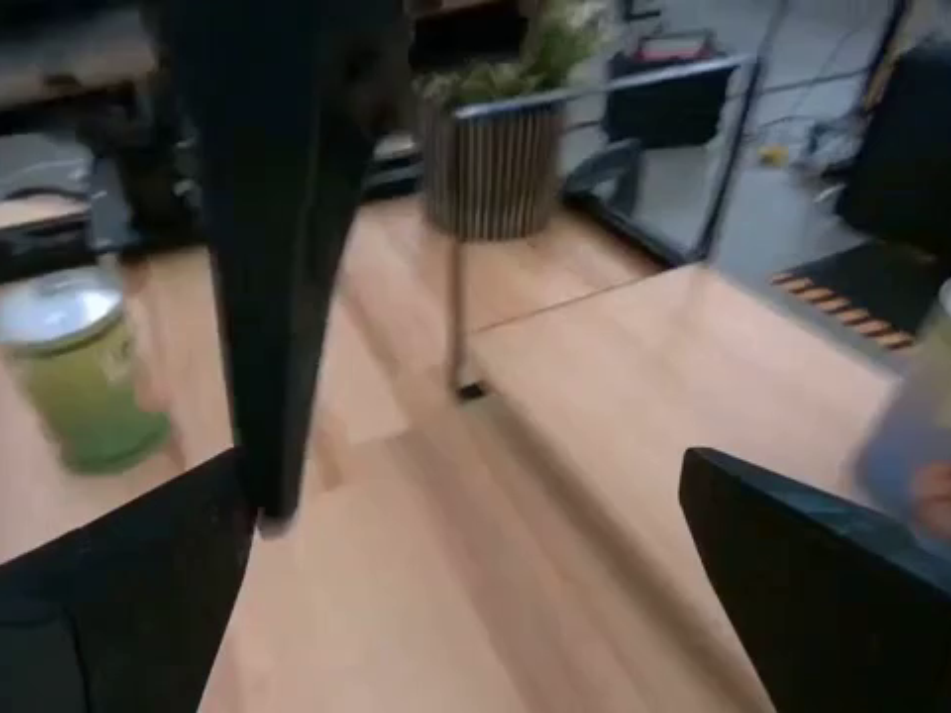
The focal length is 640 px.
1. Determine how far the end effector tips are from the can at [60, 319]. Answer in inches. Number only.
11.3
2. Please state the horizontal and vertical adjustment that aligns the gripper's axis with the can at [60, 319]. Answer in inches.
left: 7.6; down: 1.5
